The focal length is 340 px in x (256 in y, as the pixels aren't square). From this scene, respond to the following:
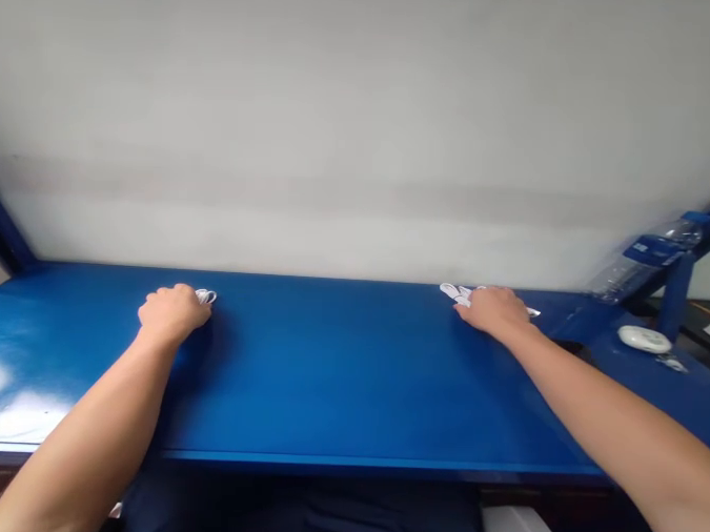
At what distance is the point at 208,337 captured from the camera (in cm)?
46.5

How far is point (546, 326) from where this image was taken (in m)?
0.768

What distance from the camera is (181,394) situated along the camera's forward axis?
38.2cm

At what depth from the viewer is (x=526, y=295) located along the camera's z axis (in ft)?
2.380

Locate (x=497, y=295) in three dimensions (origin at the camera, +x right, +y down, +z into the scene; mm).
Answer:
(200, 60, 529)

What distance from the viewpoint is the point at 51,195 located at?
0.461m

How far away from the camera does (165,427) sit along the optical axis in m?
0.351

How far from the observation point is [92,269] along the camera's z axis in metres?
0.571

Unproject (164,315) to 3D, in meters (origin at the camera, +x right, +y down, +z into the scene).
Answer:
(-0.233, 0.081, 0.373)

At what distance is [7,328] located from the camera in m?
0.405

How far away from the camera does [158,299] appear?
416mm

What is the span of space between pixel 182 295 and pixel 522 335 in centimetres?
44.5

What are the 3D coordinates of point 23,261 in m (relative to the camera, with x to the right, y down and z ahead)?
(-0.602, -0.012, 0.524)

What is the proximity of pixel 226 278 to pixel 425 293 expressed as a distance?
0.368 m
